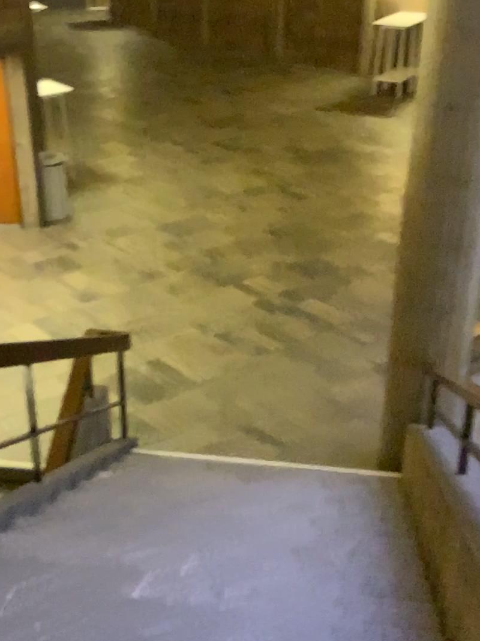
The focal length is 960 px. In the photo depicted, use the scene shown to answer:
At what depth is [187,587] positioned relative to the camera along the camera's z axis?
358 centimetres

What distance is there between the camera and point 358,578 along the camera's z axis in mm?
3846

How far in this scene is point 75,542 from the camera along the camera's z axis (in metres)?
4.11

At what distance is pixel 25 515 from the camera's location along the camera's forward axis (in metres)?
4.48

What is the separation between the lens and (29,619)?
10.2ft

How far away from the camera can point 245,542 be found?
4.30m
